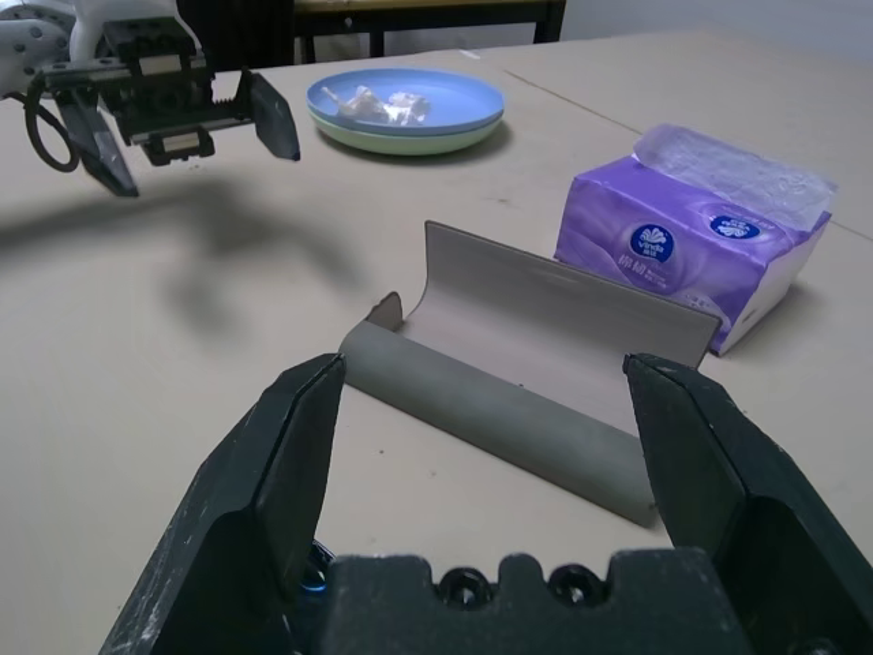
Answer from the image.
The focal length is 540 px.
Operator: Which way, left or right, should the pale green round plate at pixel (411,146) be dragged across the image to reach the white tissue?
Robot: right
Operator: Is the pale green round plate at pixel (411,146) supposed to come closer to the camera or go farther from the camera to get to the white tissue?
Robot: closer
